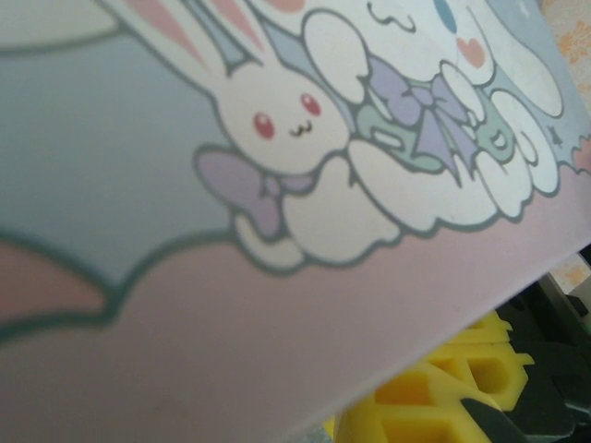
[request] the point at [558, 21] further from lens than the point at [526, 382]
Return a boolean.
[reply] true
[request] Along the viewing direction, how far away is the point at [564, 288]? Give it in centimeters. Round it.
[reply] approximately 57 centimetres
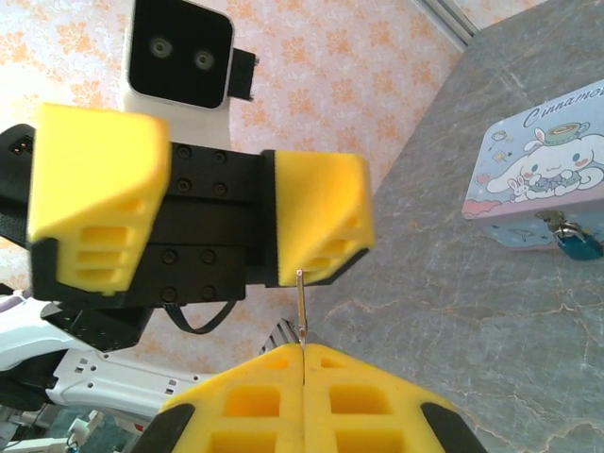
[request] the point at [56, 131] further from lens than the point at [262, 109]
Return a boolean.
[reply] false
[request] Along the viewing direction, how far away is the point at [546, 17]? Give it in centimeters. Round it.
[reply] approximately 57 centimetres
